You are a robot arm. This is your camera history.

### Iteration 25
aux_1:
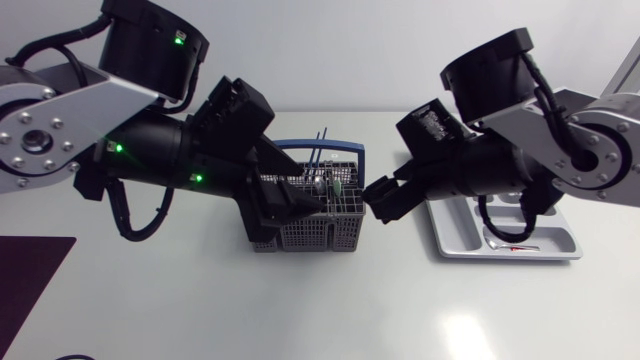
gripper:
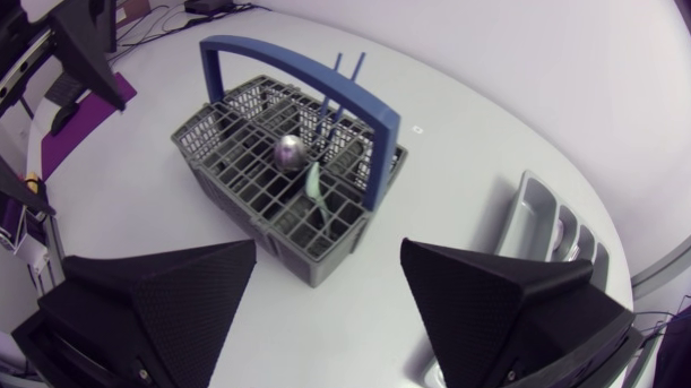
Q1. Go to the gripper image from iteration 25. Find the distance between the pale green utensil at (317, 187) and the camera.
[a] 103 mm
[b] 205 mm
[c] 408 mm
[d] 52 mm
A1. b

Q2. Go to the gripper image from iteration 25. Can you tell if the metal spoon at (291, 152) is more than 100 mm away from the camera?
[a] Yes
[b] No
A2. a


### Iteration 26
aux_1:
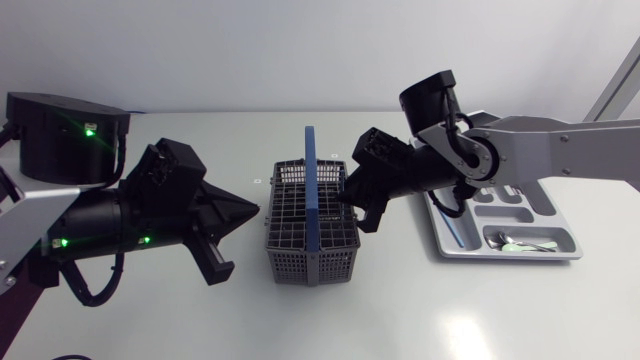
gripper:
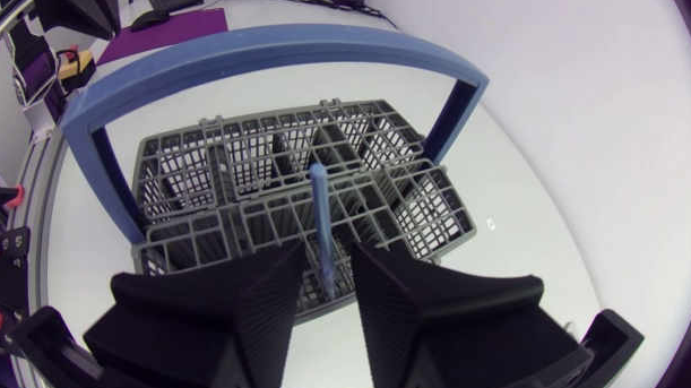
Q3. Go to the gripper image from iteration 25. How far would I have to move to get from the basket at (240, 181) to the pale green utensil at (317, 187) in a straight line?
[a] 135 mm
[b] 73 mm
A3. b

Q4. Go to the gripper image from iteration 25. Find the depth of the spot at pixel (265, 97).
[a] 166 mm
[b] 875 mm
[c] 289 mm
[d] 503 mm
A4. c

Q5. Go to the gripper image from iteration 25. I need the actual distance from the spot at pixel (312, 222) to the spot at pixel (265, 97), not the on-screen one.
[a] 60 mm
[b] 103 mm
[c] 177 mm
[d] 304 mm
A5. c

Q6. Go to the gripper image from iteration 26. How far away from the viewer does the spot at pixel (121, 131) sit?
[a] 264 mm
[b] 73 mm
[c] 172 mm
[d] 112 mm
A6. a

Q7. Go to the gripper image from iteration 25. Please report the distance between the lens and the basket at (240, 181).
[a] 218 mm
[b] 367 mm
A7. a

